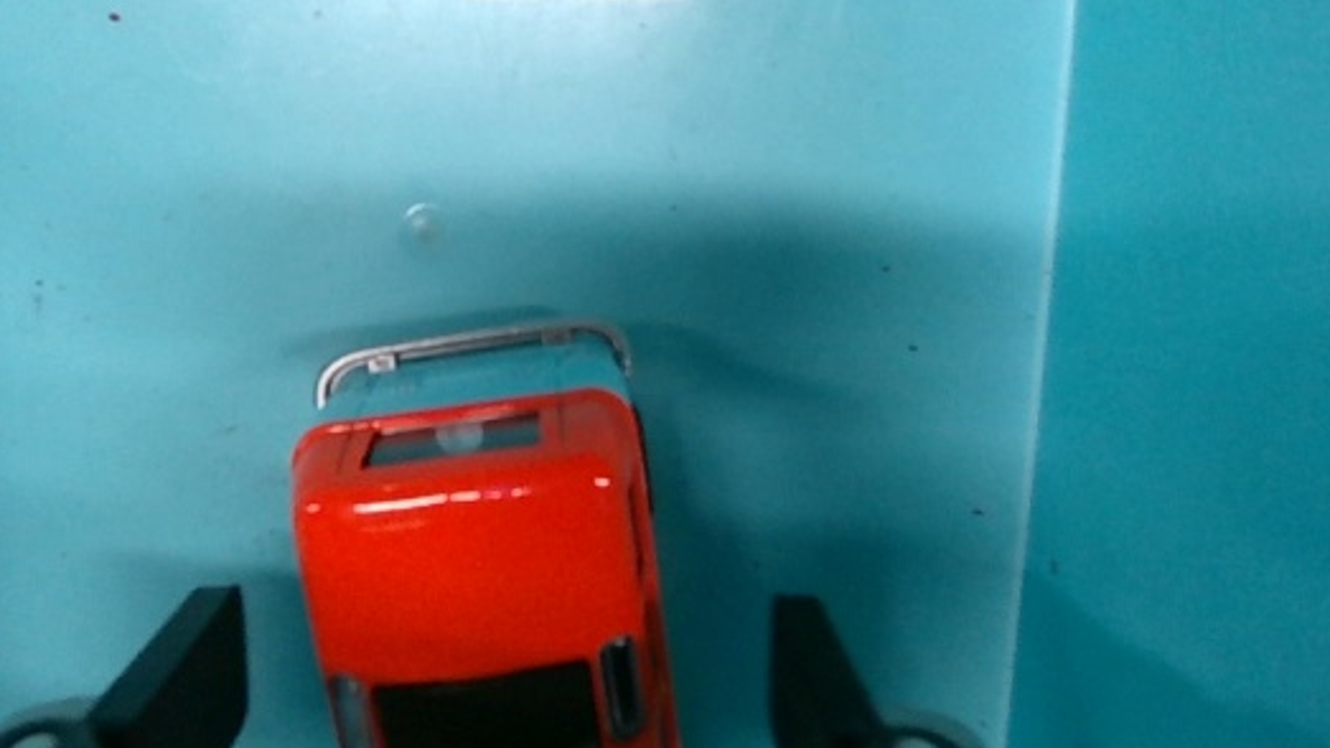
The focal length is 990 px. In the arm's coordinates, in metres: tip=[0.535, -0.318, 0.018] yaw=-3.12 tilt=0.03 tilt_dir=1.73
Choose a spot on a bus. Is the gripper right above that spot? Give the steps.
Bus: pixel (486, 632)
Where the gripper would land: (516, 626)
Error right in the image ≈ -0.002 m
Error up in the image ≈ 0.016 m
Image right, in the arm's axes = (cos(yaw), sin(yaw)) = (cos(-3.12), sin(-3.12)) = (-1.000, -0.022)
Image up, in the arm's axes = (-sin(yaw), cos(yaw)) = (0.022, -1.000)
Move = error right · image right + error up · image up = -0.002 · (-1.000, -0.022) + 0.016 · (0.022, -1.000) = (0.002, -0.016) m
Goal = tip + move = (0.535, -0.318) + (0.002, -0.016) = (0.537, -0.334) m
Length of the move = √(0.002² + (-0.016)²) = 0.016 m
Lined up (within 0.02 m)? 0.016 < 0.02, so yes
